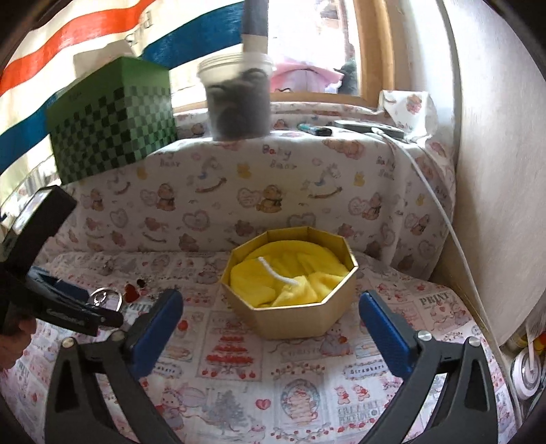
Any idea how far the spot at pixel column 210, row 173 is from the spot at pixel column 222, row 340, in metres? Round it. About 0.17 metres apart.
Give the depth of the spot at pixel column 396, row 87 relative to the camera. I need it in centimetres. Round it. 25 centimetres from the camera.
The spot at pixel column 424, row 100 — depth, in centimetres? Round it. Maybe 19 centimetres.
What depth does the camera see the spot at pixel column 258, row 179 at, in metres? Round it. Depth: 0.23 metres.
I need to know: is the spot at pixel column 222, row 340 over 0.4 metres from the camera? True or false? false
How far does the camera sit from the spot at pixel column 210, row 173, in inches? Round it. It's about 9 inches away.
